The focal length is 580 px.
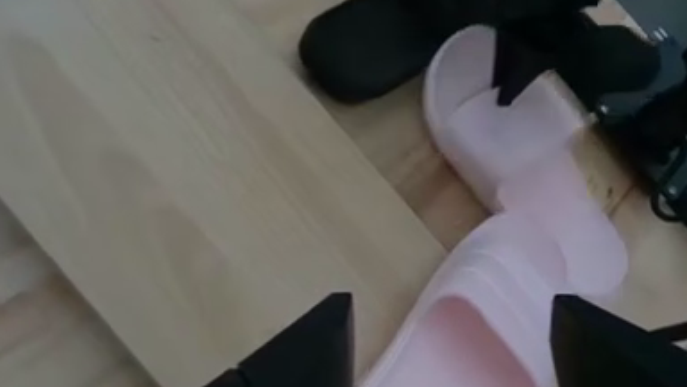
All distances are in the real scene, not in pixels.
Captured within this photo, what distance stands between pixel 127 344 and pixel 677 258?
51.2cm

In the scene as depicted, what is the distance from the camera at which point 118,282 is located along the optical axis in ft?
1.056

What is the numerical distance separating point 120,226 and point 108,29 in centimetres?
13.4

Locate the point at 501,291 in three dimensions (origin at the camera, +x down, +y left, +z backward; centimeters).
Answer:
(5.8, -9.5, -33.5)

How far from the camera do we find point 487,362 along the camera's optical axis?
1.063 feet

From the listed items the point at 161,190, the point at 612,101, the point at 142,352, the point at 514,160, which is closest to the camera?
the point at 142,352

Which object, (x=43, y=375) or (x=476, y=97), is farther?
(x=476, y=97)

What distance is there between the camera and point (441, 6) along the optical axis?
0.518m

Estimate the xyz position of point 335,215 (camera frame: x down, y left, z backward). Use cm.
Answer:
(1.5, 0.4, -38.6)

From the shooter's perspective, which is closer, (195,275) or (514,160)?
(195,275)

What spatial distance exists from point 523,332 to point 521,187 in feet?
0.601

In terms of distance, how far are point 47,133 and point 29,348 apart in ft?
0.394

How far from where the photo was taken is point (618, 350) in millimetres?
76

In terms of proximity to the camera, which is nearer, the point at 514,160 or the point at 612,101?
the point at 514,160

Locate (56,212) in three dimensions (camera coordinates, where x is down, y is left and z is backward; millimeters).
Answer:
(11, 153, -327)

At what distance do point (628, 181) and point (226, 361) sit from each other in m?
0.449

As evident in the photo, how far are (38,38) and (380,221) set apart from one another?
0.235 metres

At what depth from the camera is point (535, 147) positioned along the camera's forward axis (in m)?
0.524

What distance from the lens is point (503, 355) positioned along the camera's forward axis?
31.8 centimetres

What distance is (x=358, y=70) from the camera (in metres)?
0.466

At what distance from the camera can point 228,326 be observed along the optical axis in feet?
1.086

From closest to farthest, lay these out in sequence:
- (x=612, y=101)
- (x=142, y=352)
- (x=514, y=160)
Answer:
(x=142, y=352) < (x=514, y=160) < (x=612, y=101)

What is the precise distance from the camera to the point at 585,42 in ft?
1.249
